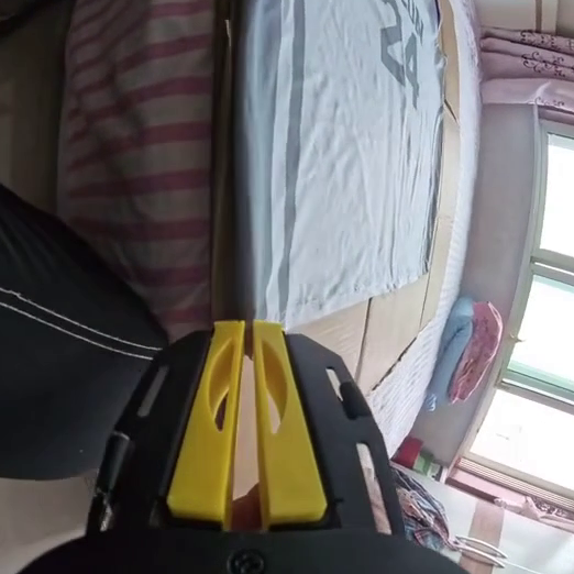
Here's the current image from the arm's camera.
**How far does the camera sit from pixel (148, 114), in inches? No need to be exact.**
The range from the camera to pixel (148, 114) is 8 in.

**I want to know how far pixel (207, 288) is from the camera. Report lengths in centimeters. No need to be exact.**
The range from the camera to pixel (207, 288) is 24 cm.

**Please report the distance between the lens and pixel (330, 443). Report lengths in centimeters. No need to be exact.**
The z-distance from the camera to pixel (330, 443) is 7 cm.

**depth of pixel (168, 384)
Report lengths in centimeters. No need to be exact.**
Pixel (168, 384) sits 8 cm from the camera.

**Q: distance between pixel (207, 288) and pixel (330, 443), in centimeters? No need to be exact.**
The straight-line distance between pixel (207, 288) and pixel (330, 443) is 19 cm.

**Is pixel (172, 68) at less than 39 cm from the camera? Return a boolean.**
True

